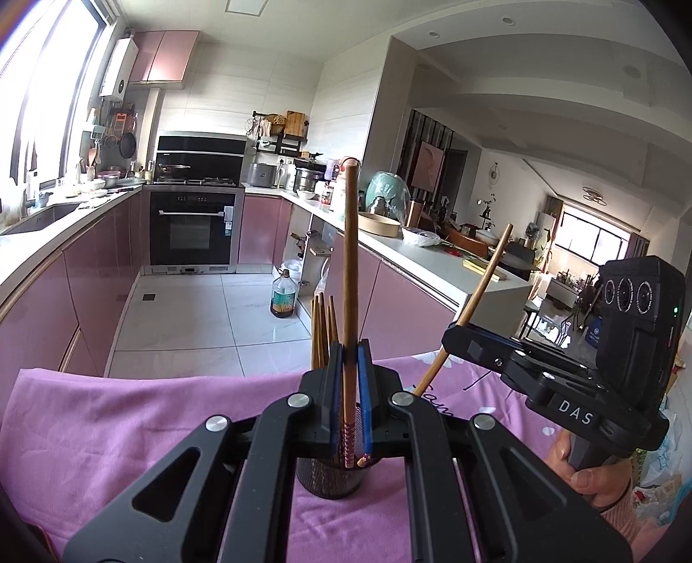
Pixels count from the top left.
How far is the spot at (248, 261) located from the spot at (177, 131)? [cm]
147cm

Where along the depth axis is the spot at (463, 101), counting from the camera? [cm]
214cm

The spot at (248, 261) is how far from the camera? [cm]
230cm

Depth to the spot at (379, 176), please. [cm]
164cm

